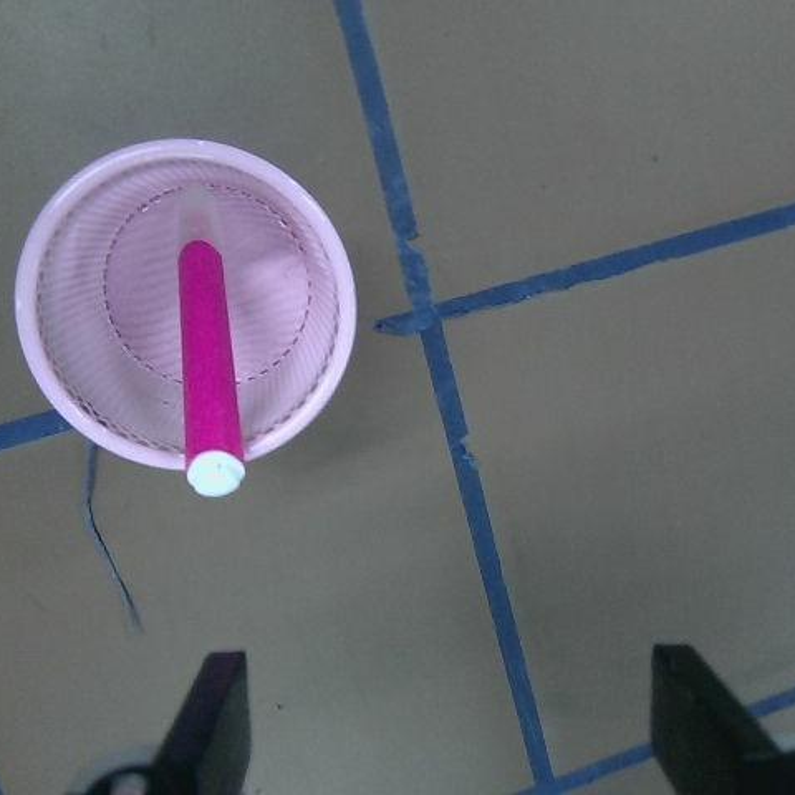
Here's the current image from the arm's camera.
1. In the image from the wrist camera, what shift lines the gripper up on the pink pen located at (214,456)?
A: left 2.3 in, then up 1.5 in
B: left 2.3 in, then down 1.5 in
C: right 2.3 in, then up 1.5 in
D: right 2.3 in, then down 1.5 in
A: left 2.3 in, then up 1.5 in
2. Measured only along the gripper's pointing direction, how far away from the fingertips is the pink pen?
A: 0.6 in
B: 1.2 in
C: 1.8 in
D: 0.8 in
C: 1.8 in
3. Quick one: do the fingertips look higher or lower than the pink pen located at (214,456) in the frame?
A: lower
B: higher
A: lower
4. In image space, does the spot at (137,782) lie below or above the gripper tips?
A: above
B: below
B: below
